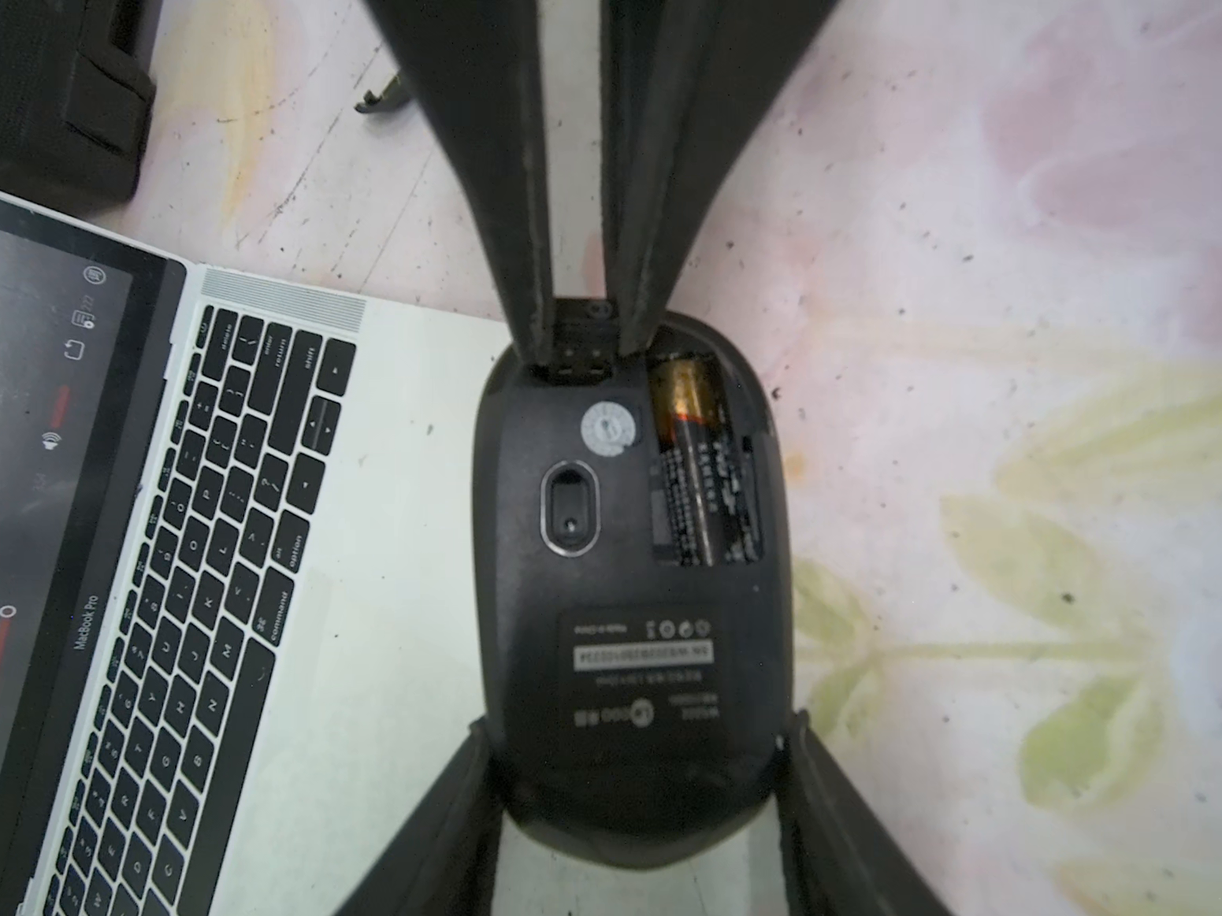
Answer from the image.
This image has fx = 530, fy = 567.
1. closest to cam between the battery and the laptop?
That's the battery.
2. How wide is the battery where the fingers would close on it? Report lengths in metres.
0.012 m
3. Roughly how long would you say the battery is? Report lengths in metres.
About 0.036 m.
